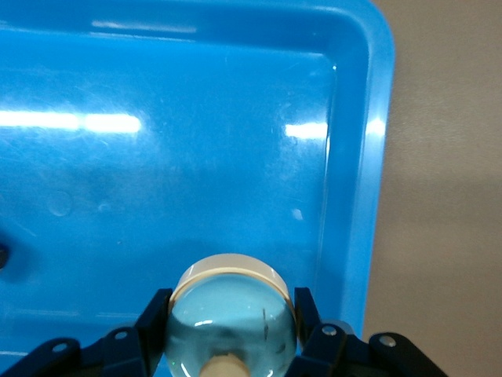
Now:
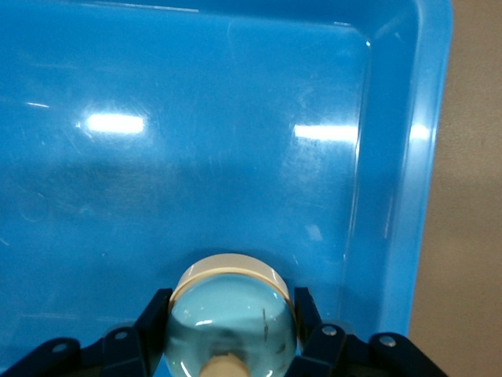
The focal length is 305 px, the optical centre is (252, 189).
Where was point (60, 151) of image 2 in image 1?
[81, 157]
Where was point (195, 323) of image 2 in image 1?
moved
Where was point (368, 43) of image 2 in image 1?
[334, 67]
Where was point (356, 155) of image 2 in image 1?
[326, 157]
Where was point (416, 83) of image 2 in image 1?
[368, 101]
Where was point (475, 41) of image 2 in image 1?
[421, 64]
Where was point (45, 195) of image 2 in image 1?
[68, 194]
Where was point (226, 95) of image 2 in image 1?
[219, 109]
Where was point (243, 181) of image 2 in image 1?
[234, 180]
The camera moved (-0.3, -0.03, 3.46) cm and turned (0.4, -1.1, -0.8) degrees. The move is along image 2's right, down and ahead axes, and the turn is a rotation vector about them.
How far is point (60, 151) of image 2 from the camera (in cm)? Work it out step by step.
In image 1: (81, 157)
Lens distortion: small
Corrected for the turn = (81, 157) rotated by (-0.4, 1.1, 0.8) degrees = (89, 157)
Shift in x = 89 - 60 = 29 px
Pixels from centre = 89 - 252 = -163 px
Depth = (focal length * move right - pixels from centre * move ahead) / shift = (305 * (-0.3) - (-163) * 3.46) / 29 = (-91.5 - (-563.98)) / 29 = 472.48 / 29 = 16.3 cm
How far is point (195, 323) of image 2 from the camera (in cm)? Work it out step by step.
In image 1: it moved, so can't triangulate
Depth by eye ≈ 12.4 cm
